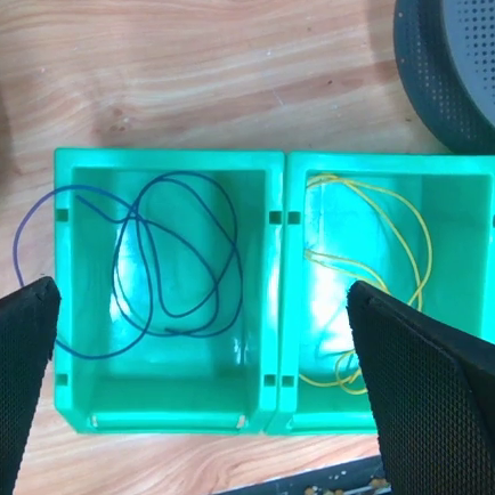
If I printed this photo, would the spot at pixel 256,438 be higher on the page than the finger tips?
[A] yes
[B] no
B
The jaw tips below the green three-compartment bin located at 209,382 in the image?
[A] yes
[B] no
B
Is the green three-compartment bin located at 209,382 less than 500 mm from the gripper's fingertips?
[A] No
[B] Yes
B
